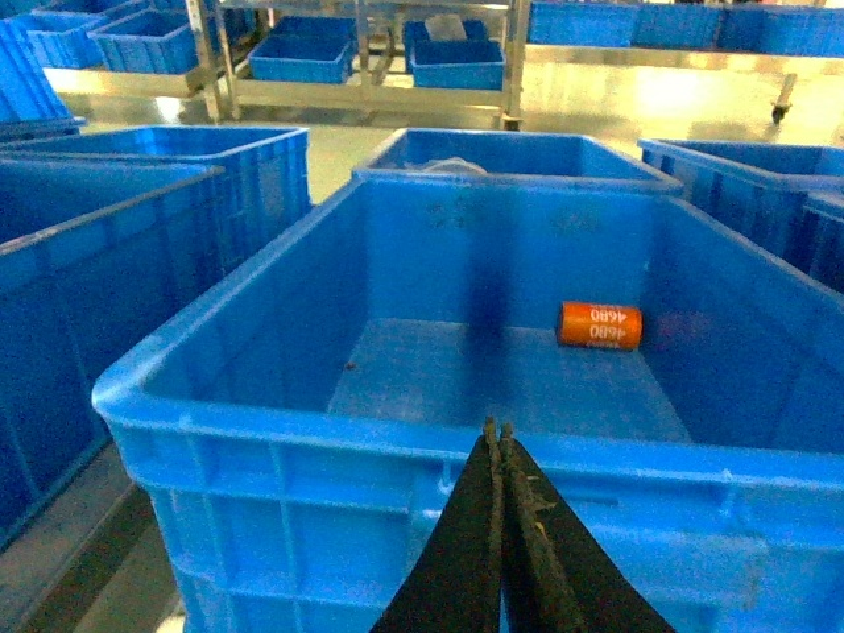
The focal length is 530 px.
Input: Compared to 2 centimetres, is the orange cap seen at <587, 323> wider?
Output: yes
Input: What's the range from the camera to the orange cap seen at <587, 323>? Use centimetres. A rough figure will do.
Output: 53 centimetres
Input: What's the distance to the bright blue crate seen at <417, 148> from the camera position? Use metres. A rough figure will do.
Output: 0.94 metres
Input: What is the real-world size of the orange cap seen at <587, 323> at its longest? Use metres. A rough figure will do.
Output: 0.08 metres
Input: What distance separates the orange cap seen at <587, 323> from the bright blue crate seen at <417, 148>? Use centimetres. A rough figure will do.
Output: 55 centimetres
